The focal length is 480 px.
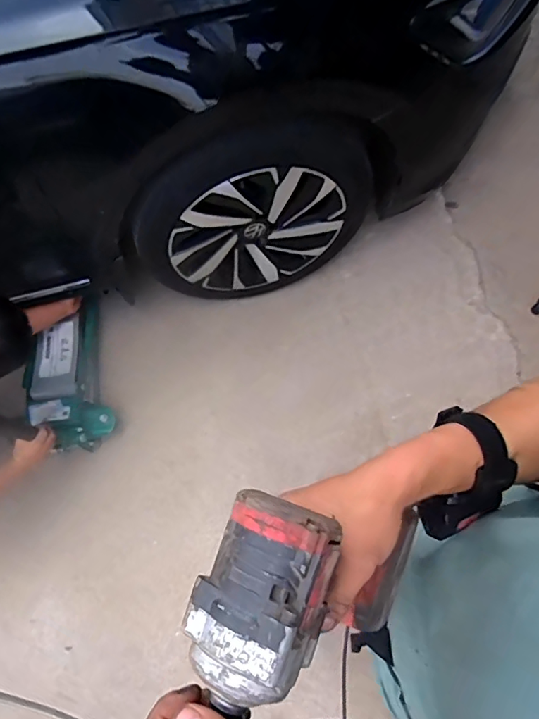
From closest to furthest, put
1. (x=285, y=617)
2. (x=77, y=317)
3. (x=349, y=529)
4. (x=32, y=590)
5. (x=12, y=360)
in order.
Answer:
(x=285, y=617) → (x=349, y=529) → (x=12, y=360) → (x=32, y=590) → (x=77, y=317)

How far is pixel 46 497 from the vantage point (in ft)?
4.313

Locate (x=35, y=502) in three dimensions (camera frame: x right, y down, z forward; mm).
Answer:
(-679, 414, 1308)

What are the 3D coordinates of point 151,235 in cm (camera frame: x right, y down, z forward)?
(-30.0, -30.5, 123.5)

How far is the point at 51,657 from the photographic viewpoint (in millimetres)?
1183

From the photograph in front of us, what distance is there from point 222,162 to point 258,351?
596 mm

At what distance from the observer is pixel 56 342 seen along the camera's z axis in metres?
1.428

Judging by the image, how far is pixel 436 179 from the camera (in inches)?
56.26

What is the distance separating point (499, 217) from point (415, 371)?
1.779 feet

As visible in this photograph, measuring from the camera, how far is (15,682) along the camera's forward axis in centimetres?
113.6

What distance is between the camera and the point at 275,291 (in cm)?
157.6

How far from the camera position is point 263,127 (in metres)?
1.058

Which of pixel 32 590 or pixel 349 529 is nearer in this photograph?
pixel 349 529

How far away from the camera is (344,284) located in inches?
62.52

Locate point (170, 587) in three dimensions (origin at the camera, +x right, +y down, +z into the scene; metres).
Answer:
(-0.282, 0.646, 1.285)

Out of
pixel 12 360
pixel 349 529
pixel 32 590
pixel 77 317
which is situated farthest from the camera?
pixel 77 317

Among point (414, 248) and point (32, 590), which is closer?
point (32, 590)

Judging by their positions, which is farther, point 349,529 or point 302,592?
point 349,529

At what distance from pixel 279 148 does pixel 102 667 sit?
53.75 inches

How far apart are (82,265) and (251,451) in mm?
746

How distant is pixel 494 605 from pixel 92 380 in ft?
4.170

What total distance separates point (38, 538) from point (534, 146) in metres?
1.911

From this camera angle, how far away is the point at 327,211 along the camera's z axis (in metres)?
1.357
